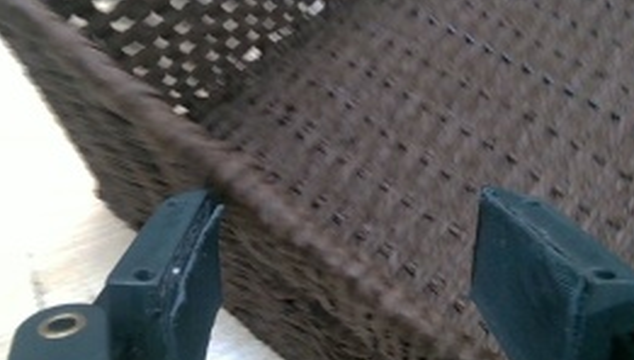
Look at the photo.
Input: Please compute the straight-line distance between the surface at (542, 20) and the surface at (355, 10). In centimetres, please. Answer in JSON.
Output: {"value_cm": 10.1}
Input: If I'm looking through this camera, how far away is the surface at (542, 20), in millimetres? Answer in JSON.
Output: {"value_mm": 292}
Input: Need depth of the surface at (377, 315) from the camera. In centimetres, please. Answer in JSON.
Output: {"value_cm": 9.8}
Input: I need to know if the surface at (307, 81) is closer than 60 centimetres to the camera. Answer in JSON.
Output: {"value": true}
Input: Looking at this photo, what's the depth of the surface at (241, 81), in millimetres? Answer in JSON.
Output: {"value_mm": 258}
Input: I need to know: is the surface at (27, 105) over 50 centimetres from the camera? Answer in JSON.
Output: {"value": false}
